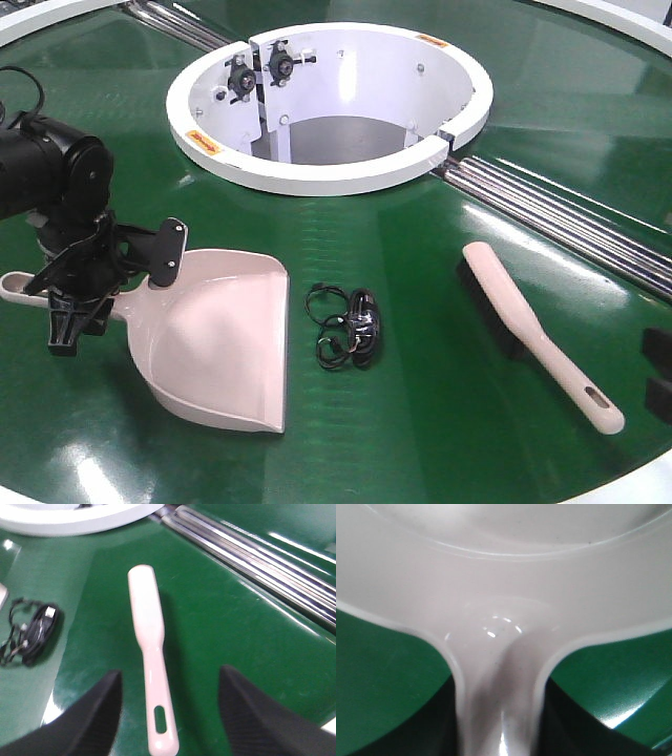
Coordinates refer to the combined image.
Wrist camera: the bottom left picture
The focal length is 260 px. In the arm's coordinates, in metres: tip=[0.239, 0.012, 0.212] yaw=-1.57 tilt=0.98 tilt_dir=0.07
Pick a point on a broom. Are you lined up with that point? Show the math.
Broom: at (147, 625)
Spot straight below the gripper: (177, 739)
Error right in the image ~ -0.036 m
Error up in the image ~ 0.136 m
Image right, in the arm's axes = (cos(yaw), sin(yaw)) = (cos(-1.57), sin(-1.57)) = (0.001, -1.000)
Image up, in the arm's axes = (-sin(yaw), cos(yaw)) = (1.000, 0.001)
Move = error right * image right + error up * image up = -0.036 * (0.001, -1.000) + 0.136 * (1.000, 0.001) = (0.136, 0.036) m
Goal = tip + move = (0.239, 0.012) + (0.136, 0.036) = (0.375, 0.048) m
Distance to move = sqrt(0.136**2 + 0.036**2) = 0.141 m
Lined up (within 0.02 m)? 0.141 >= 0.02, so no
